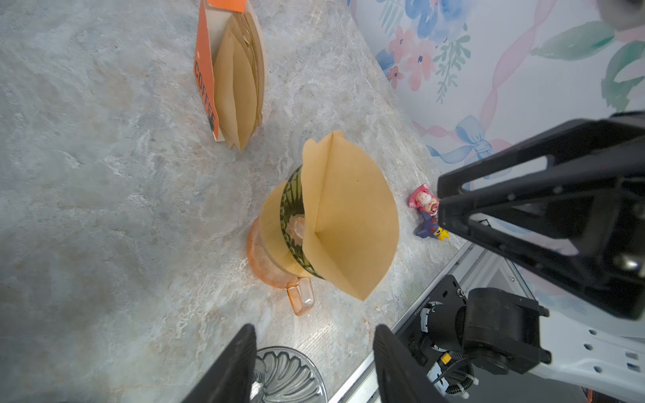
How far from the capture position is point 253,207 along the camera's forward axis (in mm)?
324

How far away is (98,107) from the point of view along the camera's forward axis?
27.9 cm

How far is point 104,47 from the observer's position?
303 millimetres

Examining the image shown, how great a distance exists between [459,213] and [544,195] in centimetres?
3.4

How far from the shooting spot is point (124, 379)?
22.0cm

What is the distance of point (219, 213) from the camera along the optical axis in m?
0.302

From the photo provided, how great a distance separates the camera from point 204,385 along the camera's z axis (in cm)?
6.3

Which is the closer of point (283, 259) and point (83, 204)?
point (283, 259)

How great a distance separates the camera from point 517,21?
0.396 meters

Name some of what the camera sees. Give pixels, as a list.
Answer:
- dripper (291,209)

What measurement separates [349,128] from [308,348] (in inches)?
14.35

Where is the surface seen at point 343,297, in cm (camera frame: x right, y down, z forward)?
(4.0, 12.8, 34.0)

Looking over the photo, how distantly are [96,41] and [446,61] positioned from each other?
620 millimetres

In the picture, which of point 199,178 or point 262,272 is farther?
point 199,178

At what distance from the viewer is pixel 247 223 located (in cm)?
31.3

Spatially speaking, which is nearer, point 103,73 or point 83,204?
point 83,204

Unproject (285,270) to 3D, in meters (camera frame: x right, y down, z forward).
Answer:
(-0.031, 0.057, 0.217)

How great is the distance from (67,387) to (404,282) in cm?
42.6
